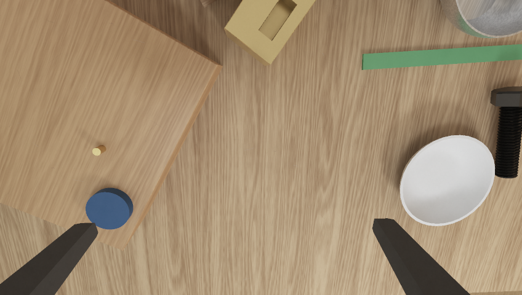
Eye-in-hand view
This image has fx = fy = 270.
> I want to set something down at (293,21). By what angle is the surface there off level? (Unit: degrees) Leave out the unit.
0
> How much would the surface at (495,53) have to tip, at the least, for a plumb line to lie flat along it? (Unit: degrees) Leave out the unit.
90
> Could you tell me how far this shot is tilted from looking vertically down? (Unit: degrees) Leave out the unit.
17
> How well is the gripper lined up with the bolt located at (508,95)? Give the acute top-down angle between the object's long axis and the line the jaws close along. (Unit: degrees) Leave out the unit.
81
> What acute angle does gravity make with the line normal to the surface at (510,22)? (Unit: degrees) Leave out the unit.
66
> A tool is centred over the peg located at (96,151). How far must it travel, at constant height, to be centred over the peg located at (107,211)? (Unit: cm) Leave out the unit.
4.9
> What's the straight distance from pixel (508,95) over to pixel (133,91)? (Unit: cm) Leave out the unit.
34.6
